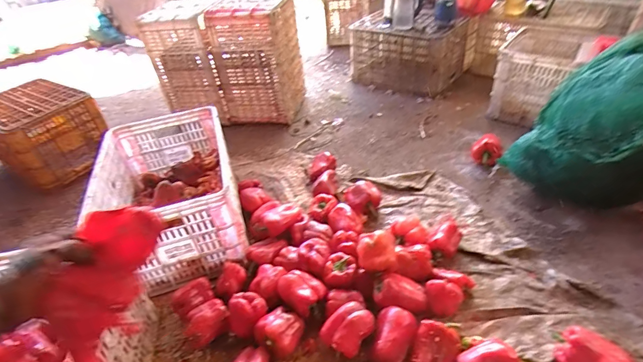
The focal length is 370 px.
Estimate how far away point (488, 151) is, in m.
1.275
